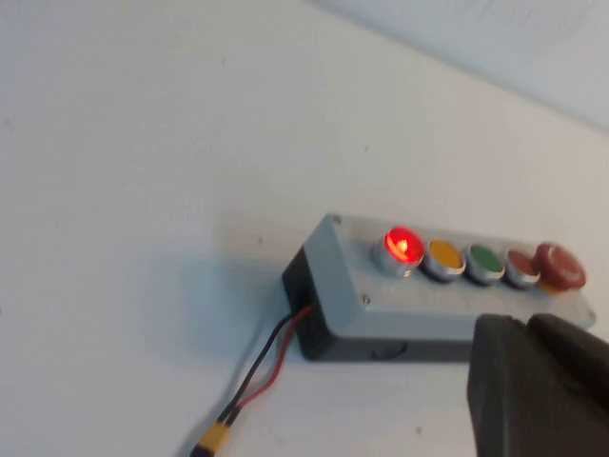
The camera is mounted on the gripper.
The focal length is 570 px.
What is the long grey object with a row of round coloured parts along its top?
It is a control box with push buttons and an indicator light.
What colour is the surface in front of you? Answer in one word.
White
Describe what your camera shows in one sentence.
A grey and black control box with coloured buttons, one of them lit red, sits on a pale surface with a red and a black wire coming out of its end, and part of a dark gripper shows at the lower right.
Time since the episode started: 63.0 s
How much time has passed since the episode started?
63.0 seconds have passed since the episode started.
Which has the lower depth value, the spot at x=420, y=54 or the grey box located at x=408, y=322? Return JSON.
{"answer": "grey box located at x=408, y=322"}
